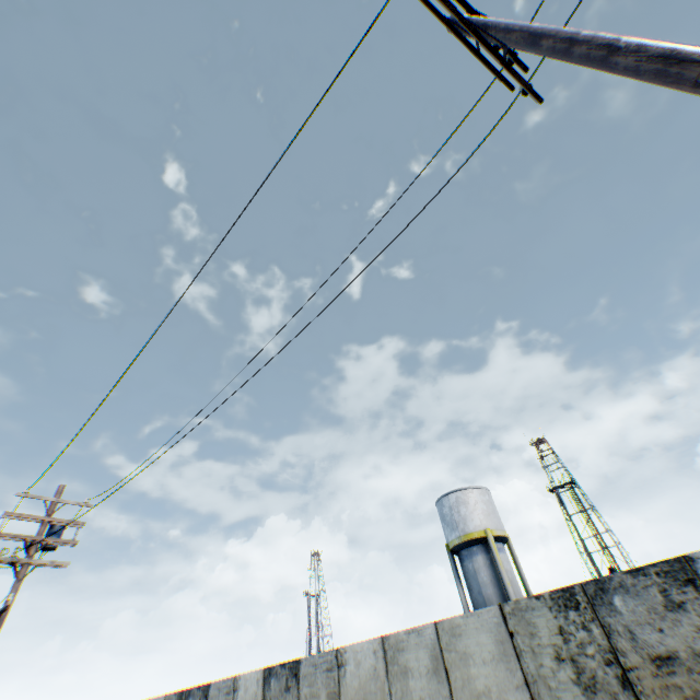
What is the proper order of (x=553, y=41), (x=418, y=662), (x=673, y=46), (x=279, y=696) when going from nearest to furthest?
(x=673, y=46) < (x=553, y=41) < (x=418, y=662) < (x=279, y=696)

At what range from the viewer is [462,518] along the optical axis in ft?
78.1

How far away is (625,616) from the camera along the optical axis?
4.32 m

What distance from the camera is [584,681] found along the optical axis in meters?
4.32

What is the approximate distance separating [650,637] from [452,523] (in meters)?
22.1

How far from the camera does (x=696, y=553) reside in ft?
13.6

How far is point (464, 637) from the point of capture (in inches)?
215

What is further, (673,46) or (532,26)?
(532,26)

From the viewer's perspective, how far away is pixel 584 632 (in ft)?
14.8

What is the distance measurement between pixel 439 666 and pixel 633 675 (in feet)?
8.80

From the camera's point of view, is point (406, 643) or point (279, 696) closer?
point (406, 643)

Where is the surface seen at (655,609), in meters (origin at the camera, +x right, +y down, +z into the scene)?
(3.64, 3.09, 4.17)

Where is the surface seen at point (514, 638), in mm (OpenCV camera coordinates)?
(2353, 4120, 5004)

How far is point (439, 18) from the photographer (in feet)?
15.3

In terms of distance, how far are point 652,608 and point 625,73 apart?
18.4 feet

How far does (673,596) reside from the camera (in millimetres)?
4117

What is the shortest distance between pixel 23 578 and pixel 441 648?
13153 mm

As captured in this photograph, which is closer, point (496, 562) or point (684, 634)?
point (684, 634)

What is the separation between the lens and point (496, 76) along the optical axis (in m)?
5.20

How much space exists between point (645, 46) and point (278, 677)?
11164 millimetres

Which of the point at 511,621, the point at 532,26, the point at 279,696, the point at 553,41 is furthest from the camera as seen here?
the point at 279,696

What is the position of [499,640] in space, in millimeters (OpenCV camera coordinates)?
(2184, 4249, 5121)

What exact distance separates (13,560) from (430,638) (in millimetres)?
13194
